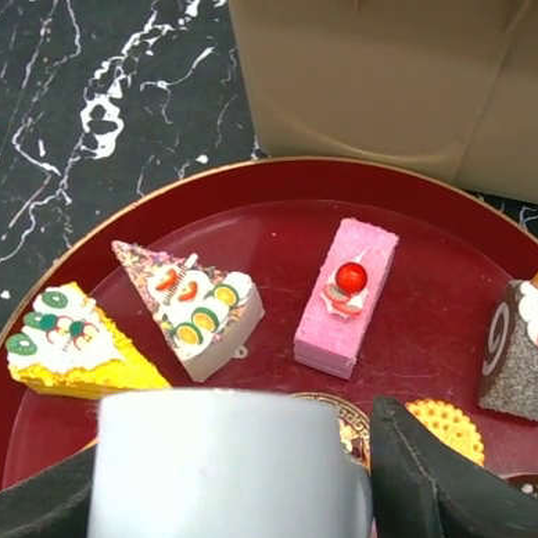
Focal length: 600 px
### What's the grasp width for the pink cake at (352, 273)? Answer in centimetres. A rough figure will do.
3

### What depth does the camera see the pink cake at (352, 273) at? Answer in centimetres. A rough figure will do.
25

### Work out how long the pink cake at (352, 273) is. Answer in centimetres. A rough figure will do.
7

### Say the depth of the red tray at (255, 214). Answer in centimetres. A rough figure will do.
31

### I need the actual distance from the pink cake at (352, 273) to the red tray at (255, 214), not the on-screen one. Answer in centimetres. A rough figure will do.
8

